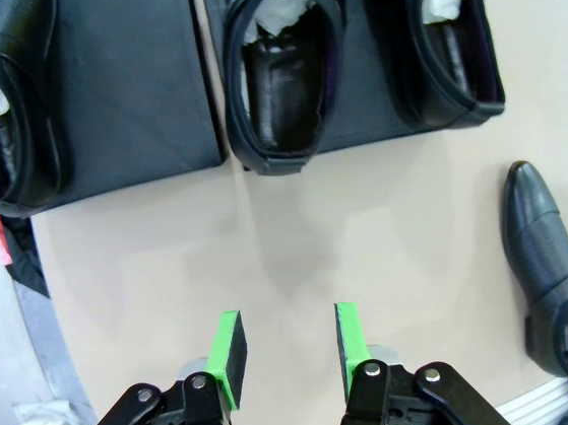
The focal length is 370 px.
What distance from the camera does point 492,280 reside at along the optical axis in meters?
0.388

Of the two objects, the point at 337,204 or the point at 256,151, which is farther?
the point at 337,204

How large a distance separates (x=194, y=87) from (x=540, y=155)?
16.04 inches

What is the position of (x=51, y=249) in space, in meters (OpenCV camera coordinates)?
(-0.272, 0.040, 0.370)

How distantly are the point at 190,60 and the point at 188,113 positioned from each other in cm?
4.5

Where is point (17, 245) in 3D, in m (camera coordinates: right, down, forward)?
(-0.620, 0.072, 0.700)

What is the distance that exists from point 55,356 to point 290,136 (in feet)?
4.980

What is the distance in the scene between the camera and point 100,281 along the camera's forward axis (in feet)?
1.227

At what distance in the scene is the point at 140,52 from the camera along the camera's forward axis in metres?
0.279

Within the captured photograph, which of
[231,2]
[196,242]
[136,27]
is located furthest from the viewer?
[196,242]

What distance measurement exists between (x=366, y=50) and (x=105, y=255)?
336mm

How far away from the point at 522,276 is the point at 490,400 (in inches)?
7.23

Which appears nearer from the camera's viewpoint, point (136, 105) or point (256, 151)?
point (256, 151)

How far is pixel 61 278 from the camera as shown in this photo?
14.65 inches

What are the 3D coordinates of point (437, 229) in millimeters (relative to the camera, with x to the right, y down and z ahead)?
(169, 18, 383)

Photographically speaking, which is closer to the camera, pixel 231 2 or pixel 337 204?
pixel 231 2

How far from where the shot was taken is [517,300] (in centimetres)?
39.0

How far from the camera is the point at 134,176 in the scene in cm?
30.7

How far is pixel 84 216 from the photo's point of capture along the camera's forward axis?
0.370 meters

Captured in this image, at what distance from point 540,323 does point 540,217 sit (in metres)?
0.120

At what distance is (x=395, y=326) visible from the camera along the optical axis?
387 millimetres

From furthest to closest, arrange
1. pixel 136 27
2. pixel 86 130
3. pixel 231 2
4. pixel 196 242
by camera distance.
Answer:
pixel 196 242 > pixel 86 130 > pixel 136 27 > pixel 231 2

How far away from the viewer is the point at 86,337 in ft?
1.236
